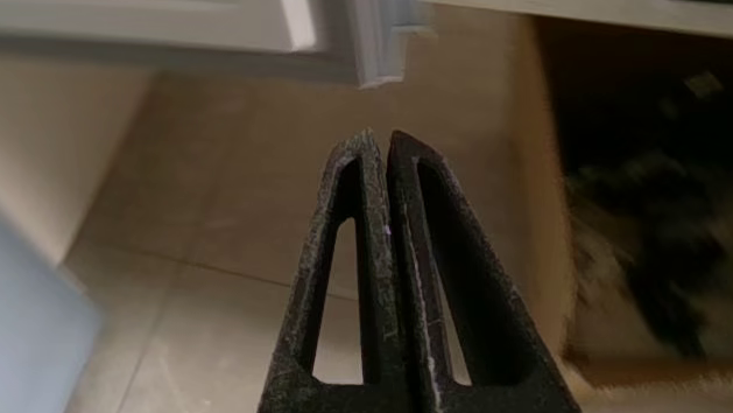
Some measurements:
[request] Report the depth value at the tiled floor at column 224, row 247. Round it. Tell me briefly.
[reply] Somewhere near 4 ft.
[request] Is the spot at column 493, row 119 further away from the camera than the spot at column 112, row 408?
[reply] yes
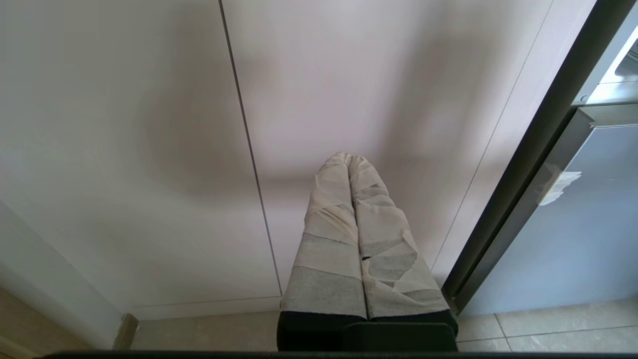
[request] Report the depth value at the cabinet door at column 124, row 124. Round it. Tell me briefly.
[reply] Somewhere near 2 ft.
[request] Is the spot at column 33, row 19 further away from the camera than the spot at column 168, row 177?
[reply] no
